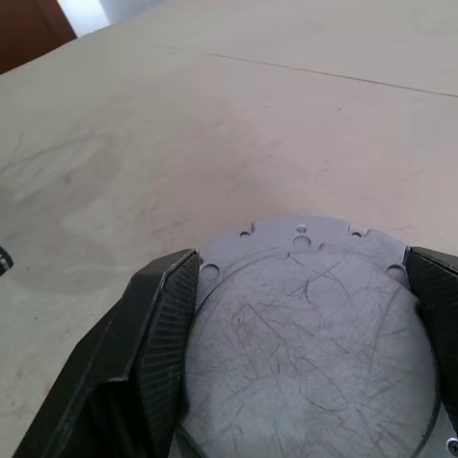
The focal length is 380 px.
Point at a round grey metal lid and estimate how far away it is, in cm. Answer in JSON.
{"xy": [309, 366], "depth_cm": 7.8}
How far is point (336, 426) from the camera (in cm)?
7.0
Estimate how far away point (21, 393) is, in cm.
12.7
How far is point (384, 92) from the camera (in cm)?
20.5
